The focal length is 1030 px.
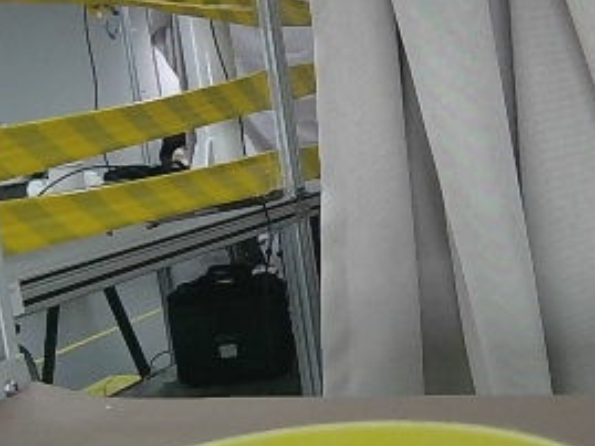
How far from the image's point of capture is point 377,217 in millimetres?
1003

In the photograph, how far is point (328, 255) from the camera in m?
1.03

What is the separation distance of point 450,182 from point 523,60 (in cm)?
13.2

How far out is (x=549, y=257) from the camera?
963mm

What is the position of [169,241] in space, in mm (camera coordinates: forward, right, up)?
(1948, -244, -36)

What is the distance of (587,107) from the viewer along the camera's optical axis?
0.94m

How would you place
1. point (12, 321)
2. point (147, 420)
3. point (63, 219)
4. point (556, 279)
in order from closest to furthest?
point (147, 420) < point (12, 321) < point (556, 279) < point (63, 219)

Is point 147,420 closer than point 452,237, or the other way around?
point 147,420

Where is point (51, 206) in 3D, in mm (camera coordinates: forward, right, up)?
(1661, -399, 27)

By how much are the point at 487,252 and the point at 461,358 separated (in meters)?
0.13

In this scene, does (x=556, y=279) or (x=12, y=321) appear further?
(x=556, y=279)

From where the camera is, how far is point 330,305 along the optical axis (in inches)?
40.34

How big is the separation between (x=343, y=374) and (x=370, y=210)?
16.5 cm

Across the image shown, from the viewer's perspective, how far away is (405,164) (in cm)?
101.0

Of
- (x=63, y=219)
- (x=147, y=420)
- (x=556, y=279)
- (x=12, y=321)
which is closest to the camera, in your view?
(x=147, y=420)

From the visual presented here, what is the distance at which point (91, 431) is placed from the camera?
48.8 cm

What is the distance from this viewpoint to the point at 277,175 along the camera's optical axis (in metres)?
2.44

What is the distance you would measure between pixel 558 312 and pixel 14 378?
565 millimetres

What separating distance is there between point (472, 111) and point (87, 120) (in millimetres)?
965

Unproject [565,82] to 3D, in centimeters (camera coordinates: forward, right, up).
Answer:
(95.0, 24.4, 12.8)

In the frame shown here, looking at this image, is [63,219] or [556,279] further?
[63,219]

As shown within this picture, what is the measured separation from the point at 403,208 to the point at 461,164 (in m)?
0.08

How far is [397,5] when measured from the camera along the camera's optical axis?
0.97 meters
